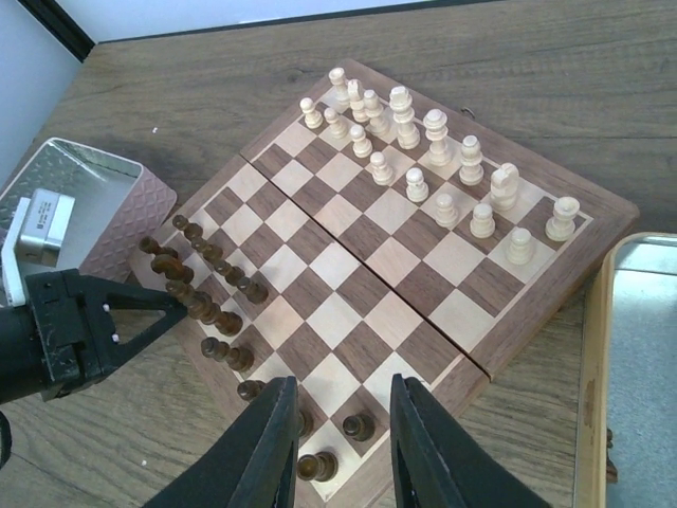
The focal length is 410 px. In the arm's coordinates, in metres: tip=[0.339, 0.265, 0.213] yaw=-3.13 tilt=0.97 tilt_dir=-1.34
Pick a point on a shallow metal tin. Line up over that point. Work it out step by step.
Shallow metal tin: pixel (628, 375)
Where the gripper would land: (436, 450)
Offset right in the image ≈ 0.116 m
Offset up in the image ≈ 0.039 m
Image right, in the arm's axes = (cos(yaw), sin(yaw)) = (cos(-3.13), sin(-3.13)) = (-1.000, -0.012)
Image up, in the arm's axes = (-sin(yaw), cos(yaw)) = (0.012, -1.000)
Move = offset right × image right + offset up × image up = 0.116 × (-1.000, -0.012) + 0.039 × (0.012, -1.000) = (-0.116, -0.040) m
New position = tip + move = (0.339, 0.265) + (-0.116, -0.040) = (0.223, 0.225) m
Length of the move = √((-0.116)² + (-0.040)²) = 0.123 m
Lined up before moving (within 0.02 m)? 0.123 ≥ 0.02, so no
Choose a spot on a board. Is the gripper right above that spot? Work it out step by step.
Board: pixel (488, 302)
Where the gripper would land: (436, 450)
Offset right in the image ≈ 0.044 m
Offset up in the image ≈ 0.083 m
Image right, in the arm's axes = (cos(yaw), sin(yaw)) = (cos(-3.13), sin(-3.13)) = (-1.000, -0.012)
Image up, in the arm's axes = (-sin(yaw), cos(yaw)) = (0.012, -1.000)
Move = offset right × image right + offset up × image up = 0.044 × (-1.000, -0.012) + 0.083 × (0.012, -1.000) = (-0.043, -0.084) m
New position = tip + move = (0.339, 0.265) + (-0.043, -0.084) = (0.296, 0.181) m
Length of the move = √((-0.043)² + (-0.084)²) = 0.094 m
Lined up (within 0.02 m)? 0.094 ≥ 0.02, so no
